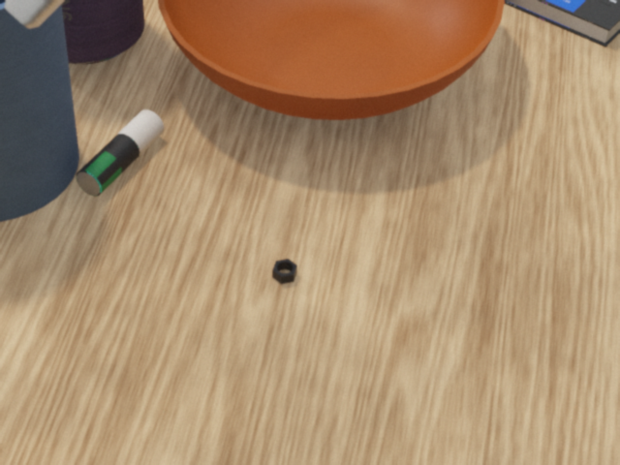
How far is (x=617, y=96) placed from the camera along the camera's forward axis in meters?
0.699

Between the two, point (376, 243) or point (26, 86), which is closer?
point (26, 86)

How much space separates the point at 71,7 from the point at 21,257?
0.439ft

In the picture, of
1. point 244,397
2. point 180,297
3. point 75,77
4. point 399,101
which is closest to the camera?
point 244,397

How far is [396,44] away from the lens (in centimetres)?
71.7

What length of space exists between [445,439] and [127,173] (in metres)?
0.201

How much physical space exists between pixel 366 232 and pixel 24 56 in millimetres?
167

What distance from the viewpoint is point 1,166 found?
60.4 centimetres

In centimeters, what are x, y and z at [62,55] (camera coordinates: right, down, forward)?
(-10.6, -7.5, 60.3)

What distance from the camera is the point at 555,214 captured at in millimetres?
639

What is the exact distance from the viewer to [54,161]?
24.57 inches

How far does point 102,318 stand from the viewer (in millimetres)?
588

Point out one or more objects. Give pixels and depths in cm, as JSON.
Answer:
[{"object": "battery", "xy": [119, 153], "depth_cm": 64.0}]

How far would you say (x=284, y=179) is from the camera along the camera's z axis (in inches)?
25.60

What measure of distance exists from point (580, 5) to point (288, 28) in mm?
152

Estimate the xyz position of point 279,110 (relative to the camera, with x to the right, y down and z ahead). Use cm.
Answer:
(-1.4, -5.6, 64.6)

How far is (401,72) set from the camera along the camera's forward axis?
0.701 metres

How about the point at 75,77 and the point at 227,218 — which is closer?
the point at 227,218
